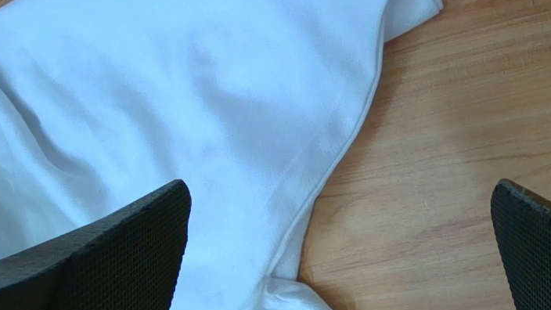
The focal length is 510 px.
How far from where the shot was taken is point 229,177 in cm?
27.7

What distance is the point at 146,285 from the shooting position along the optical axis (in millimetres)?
122

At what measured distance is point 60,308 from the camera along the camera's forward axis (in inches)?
3.48

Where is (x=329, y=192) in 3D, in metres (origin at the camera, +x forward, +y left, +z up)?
(0.261, -0.028, -0.019)

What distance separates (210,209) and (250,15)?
10.6cm

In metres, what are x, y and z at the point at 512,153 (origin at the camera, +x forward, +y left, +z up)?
(0.203, -0.101, 0.000)

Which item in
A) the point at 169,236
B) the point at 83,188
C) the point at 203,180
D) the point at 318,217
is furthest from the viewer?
the point at 83,188

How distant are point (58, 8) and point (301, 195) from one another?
21.8cm

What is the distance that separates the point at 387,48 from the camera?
230 millimetres

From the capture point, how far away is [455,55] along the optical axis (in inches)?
8.34

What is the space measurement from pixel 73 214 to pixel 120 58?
0.356 feet

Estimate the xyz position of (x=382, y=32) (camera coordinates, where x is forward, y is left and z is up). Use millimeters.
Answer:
(211, -46, 53)

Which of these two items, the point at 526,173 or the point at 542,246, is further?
the point at 526,173

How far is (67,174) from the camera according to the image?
354mm

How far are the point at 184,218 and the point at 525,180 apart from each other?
141 millimetres

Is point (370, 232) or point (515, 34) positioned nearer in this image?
point (515, 34)

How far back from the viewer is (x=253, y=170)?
10.66 inches

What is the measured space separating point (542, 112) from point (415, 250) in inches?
3.42

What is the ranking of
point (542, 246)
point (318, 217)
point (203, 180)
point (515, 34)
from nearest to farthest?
point (542, 246) → point (515, 34) → point (318, 217) → point (203, 180)

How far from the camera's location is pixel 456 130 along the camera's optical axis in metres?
0.216

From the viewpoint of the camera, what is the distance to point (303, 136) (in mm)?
253

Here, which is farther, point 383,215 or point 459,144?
point 383,215

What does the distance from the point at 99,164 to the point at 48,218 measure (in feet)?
0.245
